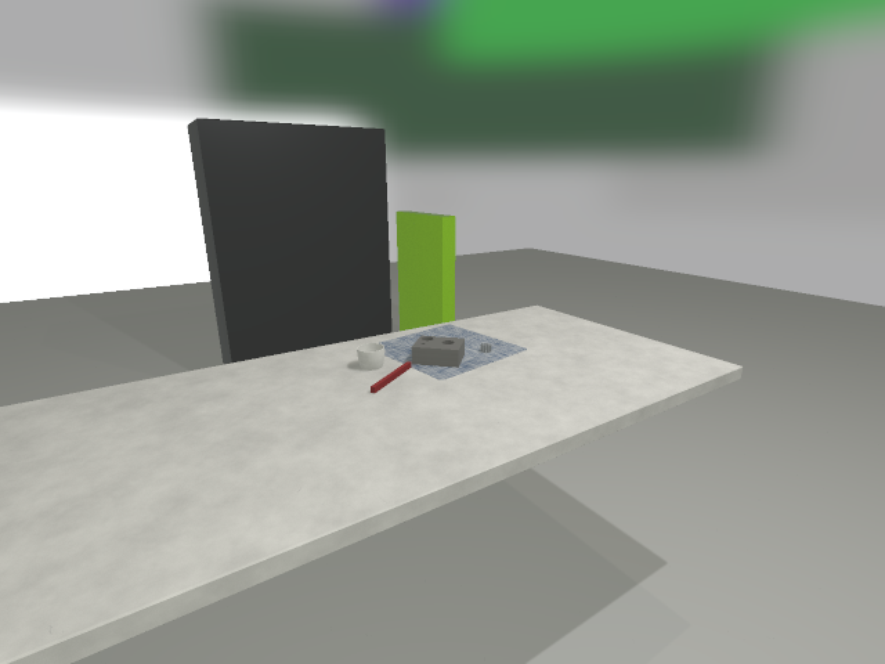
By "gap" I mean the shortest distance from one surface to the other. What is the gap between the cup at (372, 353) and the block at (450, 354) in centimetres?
about 5.6 cm

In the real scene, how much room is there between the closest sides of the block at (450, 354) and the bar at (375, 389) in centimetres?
about 1.7 cm

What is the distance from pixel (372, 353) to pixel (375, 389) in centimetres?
about 11.1 cm

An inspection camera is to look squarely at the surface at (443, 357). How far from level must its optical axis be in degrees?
about 0°

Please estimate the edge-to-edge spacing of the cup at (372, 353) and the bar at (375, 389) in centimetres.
about 4.3 cm

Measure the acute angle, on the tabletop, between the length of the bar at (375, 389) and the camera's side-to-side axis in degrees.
about 65°

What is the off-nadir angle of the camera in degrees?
about 72°

